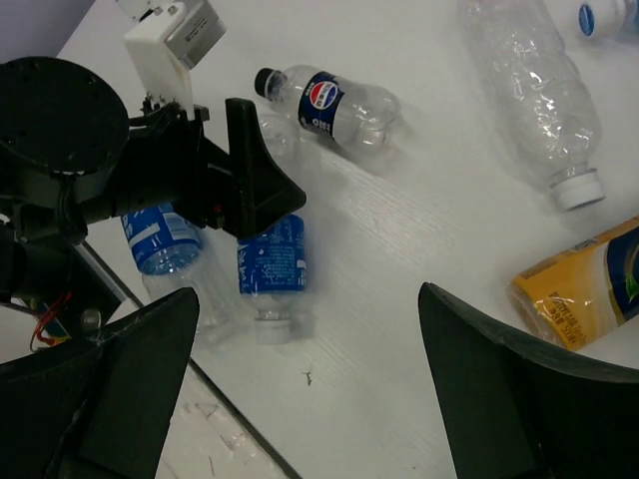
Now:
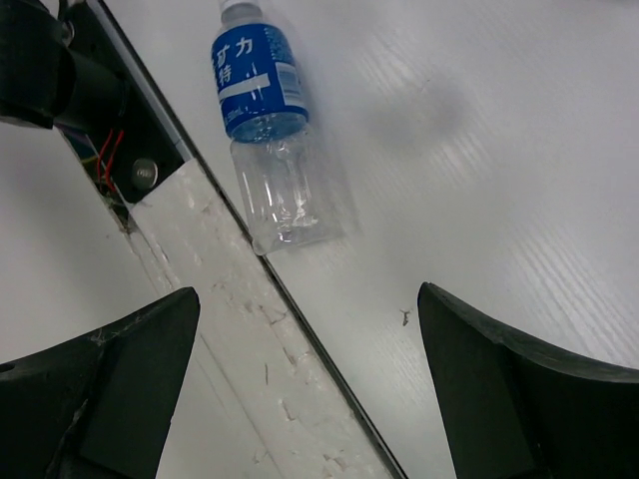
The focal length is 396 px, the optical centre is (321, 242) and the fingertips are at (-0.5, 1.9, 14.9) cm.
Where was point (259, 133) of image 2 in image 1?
[160, 263]
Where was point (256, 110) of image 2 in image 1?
[155, 248]
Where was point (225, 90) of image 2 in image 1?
[131, 240]
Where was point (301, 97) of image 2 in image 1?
[188, 232]
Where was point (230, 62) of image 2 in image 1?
[131, 221]
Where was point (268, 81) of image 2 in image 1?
[158, 227]
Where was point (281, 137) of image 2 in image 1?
[185, 264]
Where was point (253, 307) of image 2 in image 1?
[190, 407]
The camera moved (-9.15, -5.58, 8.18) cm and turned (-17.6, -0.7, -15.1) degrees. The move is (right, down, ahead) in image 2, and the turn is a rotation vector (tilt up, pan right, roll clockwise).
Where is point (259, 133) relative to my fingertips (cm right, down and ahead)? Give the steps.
Match in image 1: (160, 263)
Lens distortion: small
Corrected for the turn = (160, 263) rotated by (17.6, 0.7, 15.1) degrees = (175, 96)
Disparity in x = 175 - 259 = -84 px
Pixels from centre = 175 - 321 = -146 px
Depth = (focal length * move right - pixels from centre * move ahead) / disparity = (396 * (-9.15) - (-146) * 8.18) / (-84) = (-3623.4 - (-1194.28)) / (-84) = -2429.12 / (-84) = 28.9 cm
Right of the camera = (x - centre x) * depth / focal length = (259 - 321) * 28.9 / 396 = -4.5 cm
Down from the camera = (y - centre y) * depth / focal length = (133 - 242) * 28.9 / 396 = -8.0 cm
From the fingertips = (right, down, depth) - fingertips = (-4.5, -8.0, 28.9) - (-0.5, 1.9, 14.9) = (-4.0, -9.9, 14.0) cm
Between the fingers? no
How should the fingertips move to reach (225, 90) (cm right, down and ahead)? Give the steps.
Match in image 1: (131, 240)
Lens distortion: small
Corrected for the turn = (131, 240) rotated by (17.6, 0.7, 15.1) degrees = (148, 62)
Disparity in x = 148 - 225 = -77 px
Pixels from centre = 148 - 321 = -173 px
Depth = (focal length * move right - pixels from centre * move ahead) / disparity = (396 * (-9.15) - (-173) * 8.18) / (-77) = (-3623.4 - (-1415.14)) / (-77) = -2208.26 / (-77) = 28.7 cm
Right of the camera = (x - centre x) * depth / focal length = (225 - 321) * 28.7 / 396 = -7.0 cm
Down from the camera = (y - centre y) * depth / focal length = (90 - 242) * 28.7 / 396 = -11.0 cm
From the fingertips = (right, down, depth) - fingertips = (-7.0, -11.0, 28.7) - (-0.5, 1.9, 14.9) = (-6.5, -12.9, 13.8) cm
Between the fingers? no
